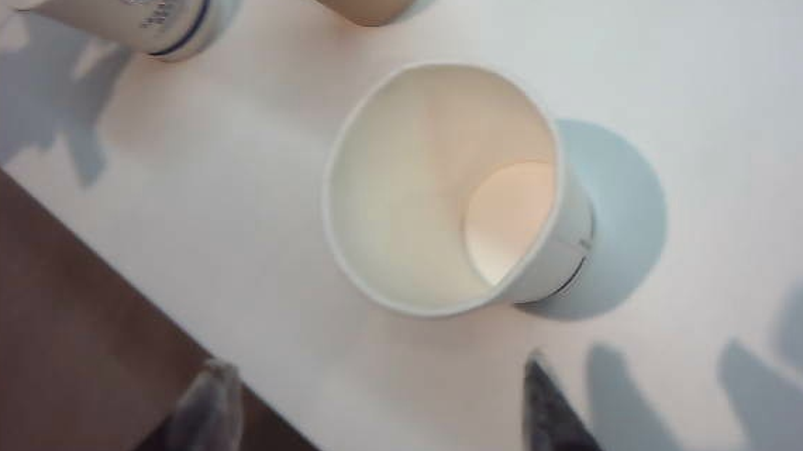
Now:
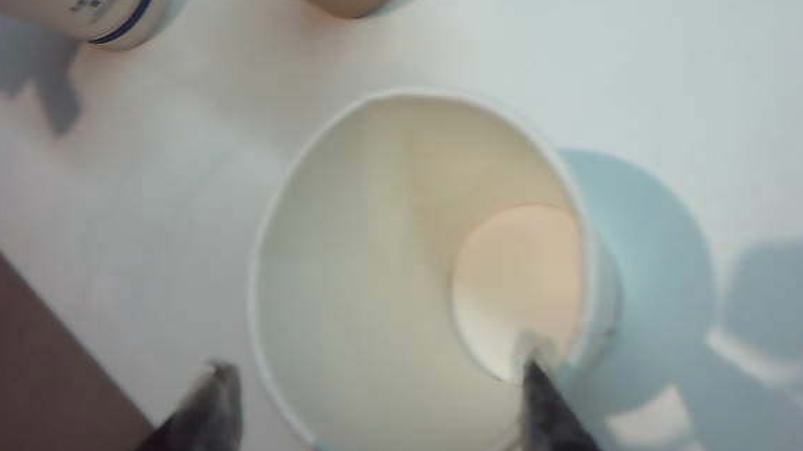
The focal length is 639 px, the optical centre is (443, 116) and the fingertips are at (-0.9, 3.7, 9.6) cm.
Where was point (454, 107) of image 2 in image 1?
[471, 73]
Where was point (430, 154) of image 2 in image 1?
[446, 113]
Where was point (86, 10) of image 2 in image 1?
[153, 26]
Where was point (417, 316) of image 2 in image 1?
[437, 242]
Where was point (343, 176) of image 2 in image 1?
[384, 128]
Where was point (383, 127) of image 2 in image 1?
[417, 91]
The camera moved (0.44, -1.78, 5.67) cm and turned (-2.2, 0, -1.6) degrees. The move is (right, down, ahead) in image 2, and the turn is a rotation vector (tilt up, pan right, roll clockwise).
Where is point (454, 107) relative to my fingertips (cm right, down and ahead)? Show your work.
Same point in image 1: (471, 73)
Lens distortion: small
With the camera's turn undone = (471, 73) rotated by (2.2, 0, 1.6) degrees = (473, 49)
Parallax in y = 49 - 107 = -58 px
Pixels from centre = 49 - 116 = -67 px
Depth = (focal length × move down - pixels from centre × move ahead) / parallax = (639 × (-1.78) - (-67) × 5.67) / (-58) = (-1137.42 - (-379.89)) / (-58) = -757.53 / (-58) = 13.1 cm
Right of the camera = (x - centre x) × depth / focal length = (454 - 443) × 13.1 / 639 = 0.2 cm
Down from the camera = (y - centre y) × depth / focal length = (107 - 116) × 13.1 / 639 = -0.2 cm
From the fingertips = (right, down, depth) - fingertips = (0.2, -0.2, 13.1) - (-0.9, 3.7, 9.6) = (1.1, -3.9, 3.5) cm
Between the fingers? no
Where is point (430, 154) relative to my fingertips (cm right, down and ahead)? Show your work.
Same point in image 1: (446, 113)
Lens distortion: small
With the camera's turn undone = (446, 113) rotated by (2.2, 0, 1.6) degrees = (446, 89)
Parallax in y = 89 - 154 = -65 px
Pixels from centre = 89 - 116 = -27 px
Depth = (focal length × move down - pixels from centre × move ahead) / parallax = (639 × (-1.78) - (-27) × 5.67) / (-65) = (-1137.42 - (-153.09)) / (-65) = -984.33 / (-65) = 15.1 cm
Right of the camera = (x - centre x) × depth / focal length = (430 - 443) × 15.1 / 639 = -0.3 cm
Down from the camera = (y - centre y) × depth / focal length = (154 - 116) × 15.1 / 639 = 0.9 cm
From the fingertips = (right, down, depth) - fingertips = (-0.3, 0.9, 15.1) - (-0.9, 3.7, 9.6) = (0.6, -2.8, 5.5) cm
Between the fingers? no
